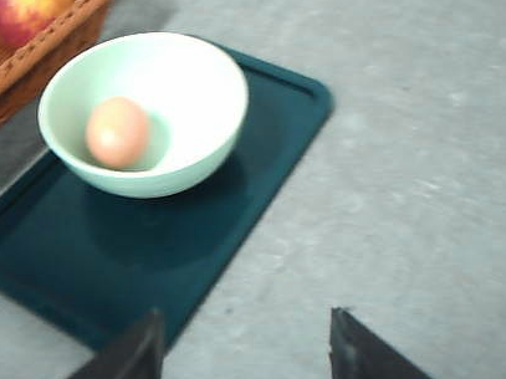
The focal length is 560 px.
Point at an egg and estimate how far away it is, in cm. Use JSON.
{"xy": [116, 133], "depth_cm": 37.7}
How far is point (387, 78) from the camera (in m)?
0.46
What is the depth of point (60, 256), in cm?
36.5
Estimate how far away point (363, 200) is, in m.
0.39
